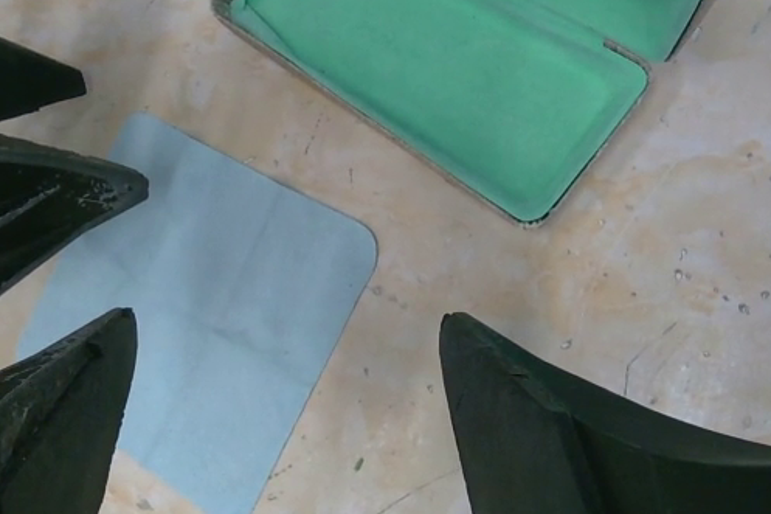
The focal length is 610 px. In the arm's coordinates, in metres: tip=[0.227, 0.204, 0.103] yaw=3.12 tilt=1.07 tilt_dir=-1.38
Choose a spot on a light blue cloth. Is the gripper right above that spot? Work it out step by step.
Light blue cloth: at (239, 272)
Going straight down, the gripper lands at: (375, 330)
Offset right in the picture ≈ -0.057 m
Offset up in the picture ≈ 0.024 m
Picture right, in the arm's axes = (cos(yaw), sin(yaw)) = (cos(3.12), sin(3.12)) = (-1.000, 0.022)
Picture up, in the arm's axes = (-sin(yaw), cos(yaw)) = (-0.022, -1.000)
Move = offset right × picture right + offset up × picture up = -0.057 × (-1.000, 0.022) + 0.024 × (-0.022, -1.000) = (0.056, -0.025) m
Target = tip + move = (0.227, 0.204) + (0.056, -0.025) = (0.283, 0.179) m
Length of the move = √(0.056² + (-0.025)²) = 0.061 m
Lined up (within 0.02 m)? 0.061 ≥ 0.02, so no
